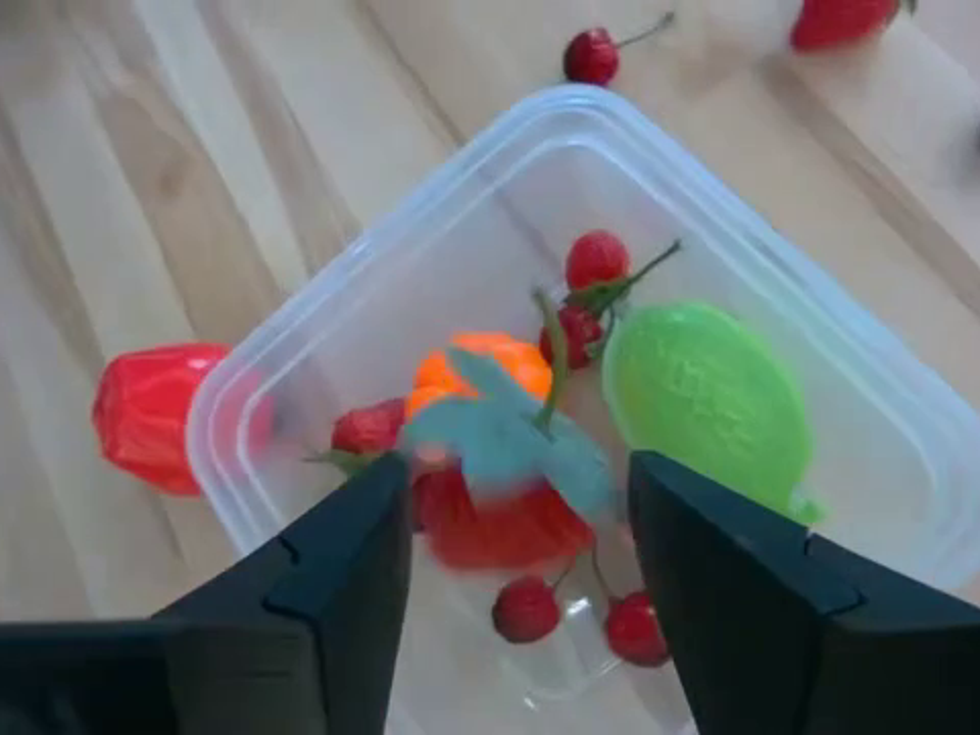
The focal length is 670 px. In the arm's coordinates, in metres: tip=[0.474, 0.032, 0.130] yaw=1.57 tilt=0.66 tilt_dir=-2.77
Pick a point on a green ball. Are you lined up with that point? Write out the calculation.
Green ball: at (705, 405)
Going straight down, the gripper lands at: (608, 509)
Gap right in the image ≈ 0.033 m
Gap up in the image ≈ 0.026 m
Image right, in the arm's axes = (cos(yaw), sin(yaw)) = (cos(1.57), sin(1.57)) = (0.001, 1.000)
Image up, in the arm's axes = (-sin(yaw), cos(yaw)) = (-1.000, 0.001)
Move = gap right × image right + gap up × image up = 0.033 × (0.001, 1.000) + 0.026 × (-1.000, 0.001) = (-0.026, 0.033) m
Target = tip + move = (0.474, 0.032) + (-0.026, 0.033) = (0.448, 0.065) m
Length of the move = √((-0.026)² + 0.033²) = 0.042 m
Lined up (within 0.02 m)? 0.042 ≥ 0.02, so no
